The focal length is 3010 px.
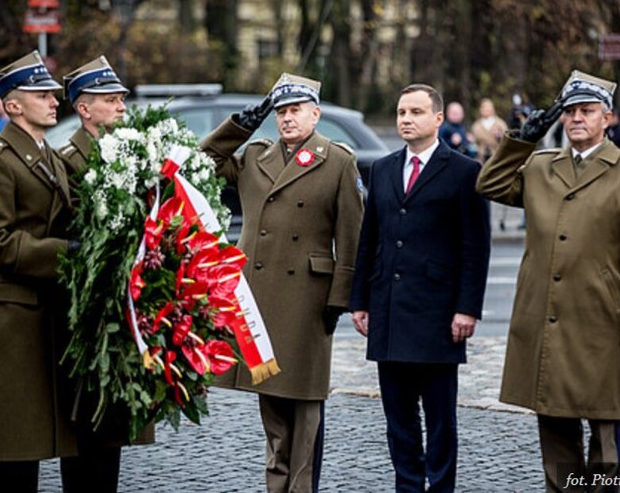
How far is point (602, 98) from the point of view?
44.4 feet

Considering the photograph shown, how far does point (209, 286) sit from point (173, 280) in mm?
181

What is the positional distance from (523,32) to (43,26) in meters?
19.8

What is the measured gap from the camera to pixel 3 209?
12525 mm

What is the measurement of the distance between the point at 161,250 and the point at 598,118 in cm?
237

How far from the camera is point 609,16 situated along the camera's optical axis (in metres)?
56.0

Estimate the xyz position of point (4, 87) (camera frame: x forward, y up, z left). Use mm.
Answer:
(13174, 693, 1336)

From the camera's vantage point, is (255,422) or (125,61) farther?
(125,61)

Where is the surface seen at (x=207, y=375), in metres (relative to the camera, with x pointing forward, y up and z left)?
(12.47, -0.53, 0.42)

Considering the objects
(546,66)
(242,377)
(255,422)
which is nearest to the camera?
(242,377)

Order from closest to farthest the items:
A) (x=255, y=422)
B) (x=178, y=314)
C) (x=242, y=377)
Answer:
(x=178, y=314) < (x=242, y=377) < (x=255, y=422)

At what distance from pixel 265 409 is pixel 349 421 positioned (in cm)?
419

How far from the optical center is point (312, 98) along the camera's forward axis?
14503mm

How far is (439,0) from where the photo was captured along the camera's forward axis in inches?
2474

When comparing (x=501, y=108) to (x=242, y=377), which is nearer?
(x=242, y=377)

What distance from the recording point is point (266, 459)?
14799 mm

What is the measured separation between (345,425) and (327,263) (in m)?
4.31

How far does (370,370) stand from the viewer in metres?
22.5

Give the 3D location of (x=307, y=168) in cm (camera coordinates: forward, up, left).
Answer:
(1457, 37, 1)

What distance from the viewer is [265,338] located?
1337 cm

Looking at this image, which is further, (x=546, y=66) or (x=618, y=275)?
(x=546, y=66)

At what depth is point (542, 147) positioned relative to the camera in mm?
51225

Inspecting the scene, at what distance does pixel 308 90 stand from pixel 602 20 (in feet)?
141
